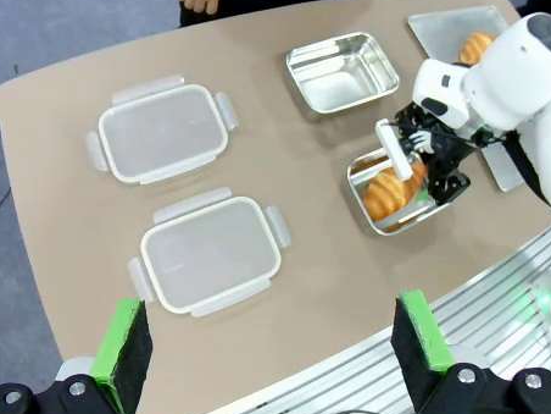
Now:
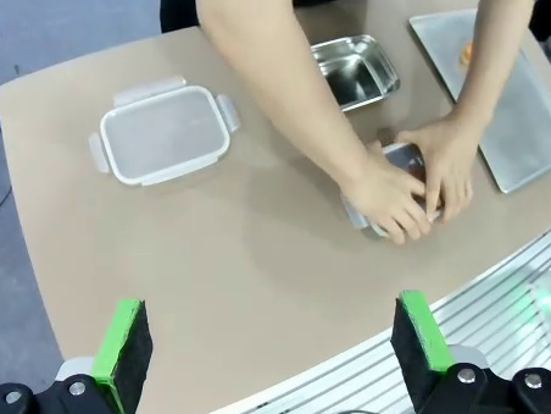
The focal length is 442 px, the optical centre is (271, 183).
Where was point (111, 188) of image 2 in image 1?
[109, 187]
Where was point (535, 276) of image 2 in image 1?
[535, 276]
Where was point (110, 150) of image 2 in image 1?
[108, 149]
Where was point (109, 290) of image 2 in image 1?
[107, 289]
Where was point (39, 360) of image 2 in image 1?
[39, 361]
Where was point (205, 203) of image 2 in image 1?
[203, 202]
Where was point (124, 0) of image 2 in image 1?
[123, 0]
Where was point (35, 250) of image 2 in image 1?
[34, 250]
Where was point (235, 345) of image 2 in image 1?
[234, 344]
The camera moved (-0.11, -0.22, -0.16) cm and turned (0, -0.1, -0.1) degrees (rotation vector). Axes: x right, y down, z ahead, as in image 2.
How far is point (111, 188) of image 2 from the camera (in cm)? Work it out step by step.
In image 1: (109, 187)
Lens distortion: too large to triangulate
Depth ≈ 63.1 cm
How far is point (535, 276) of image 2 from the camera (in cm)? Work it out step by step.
In image 1: (535, 276)
Lens distortion: too large to triangulate
Depth ≈ 90.1 cm
